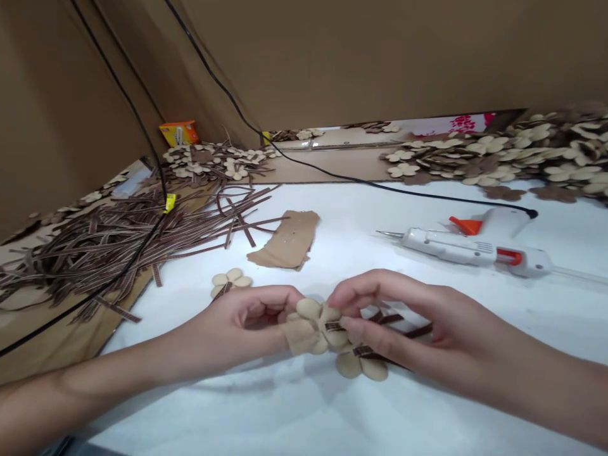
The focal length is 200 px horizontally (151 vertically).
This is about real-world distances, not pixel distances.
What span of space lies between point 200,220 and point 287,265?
0.178 m

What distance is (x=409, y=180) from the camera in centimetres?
36.0

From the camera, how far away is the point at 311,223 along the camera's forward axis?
0.932 feet

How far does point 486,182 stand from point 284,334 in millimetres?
399

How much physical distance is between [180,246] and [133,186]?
283 mm

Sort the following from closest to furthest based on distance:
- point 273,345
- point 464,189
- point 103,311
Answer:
1. point 273,345
2. point 103,311
3. point 464,189

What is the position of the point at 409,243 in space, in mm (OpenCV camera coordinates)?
(113, 22, 241)

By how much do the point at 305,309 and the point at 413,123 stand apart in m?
0.576

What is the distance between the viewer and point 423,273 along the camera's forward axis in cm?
22.7

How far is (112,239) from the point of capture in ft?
0.812

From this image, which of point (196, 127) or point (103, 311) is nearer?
point (103, 311)

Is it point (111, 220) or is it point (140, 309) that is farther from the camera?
point (111, 220)

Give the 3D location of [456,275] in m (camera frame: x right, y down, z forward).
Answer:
(0.149, 0.063, 0.226)

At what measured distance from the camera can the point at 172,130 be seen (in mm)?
409

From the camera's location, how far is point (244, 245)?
0.261 meters

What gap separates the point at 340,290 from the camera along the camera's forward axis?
0.133 m

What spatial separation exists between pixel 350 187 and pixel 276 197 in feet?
0.421

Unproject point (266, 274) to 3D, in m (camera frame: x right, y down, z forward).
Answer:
(-0.044, 0.071, 0.225)

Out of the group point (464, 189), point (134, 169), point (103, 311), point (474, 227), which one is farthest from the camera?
point (134, 169)

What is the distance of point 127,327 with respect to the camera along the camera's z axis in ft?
0.586

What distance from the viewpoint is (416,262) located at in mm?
237

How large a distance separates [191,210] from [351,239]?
0.853 ft

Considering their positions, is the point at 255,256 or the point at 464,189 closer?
the point at 255,256
